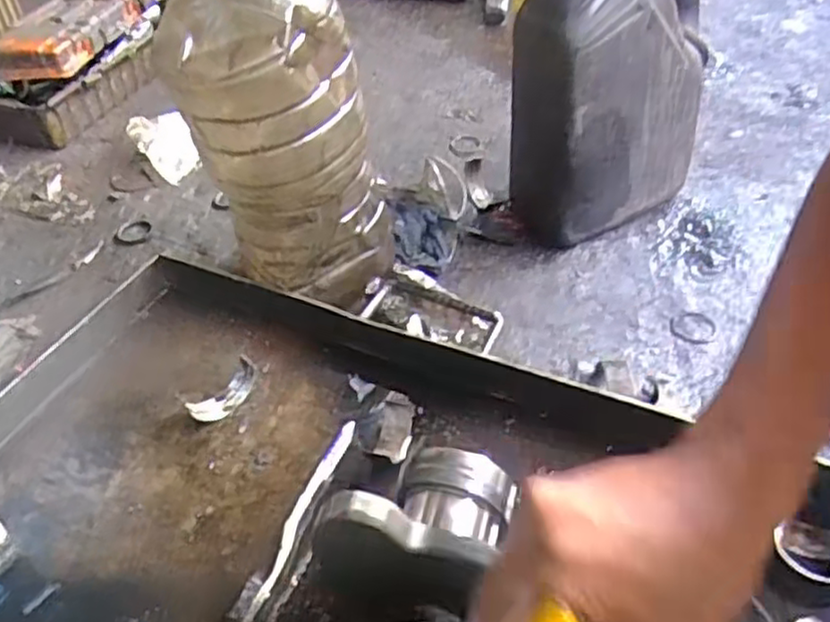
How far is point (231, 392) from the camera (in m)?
0.648
